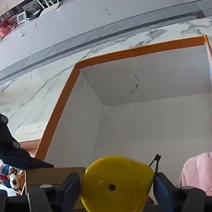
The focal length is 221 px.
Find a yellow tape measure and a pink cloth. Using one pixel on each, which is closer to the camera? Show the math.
Yellow tape measure: at (118, 189), depth ~ 12.2 cm
Pink cloth: at (201, 171), depth ~ 20.7 cm
Depths: 12.2 < 20.7
Closer to the camera: yellow tape measure
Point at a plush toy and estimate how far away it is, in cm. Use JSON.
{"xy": [7, 176], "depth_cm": 37.9}
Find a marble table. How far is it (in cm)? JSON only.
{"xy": [151, 36], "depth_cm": 57.4}
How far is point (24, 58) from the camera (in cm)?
214.2
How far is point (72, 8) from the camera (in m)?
1.705
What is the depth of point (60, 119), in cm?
32.5
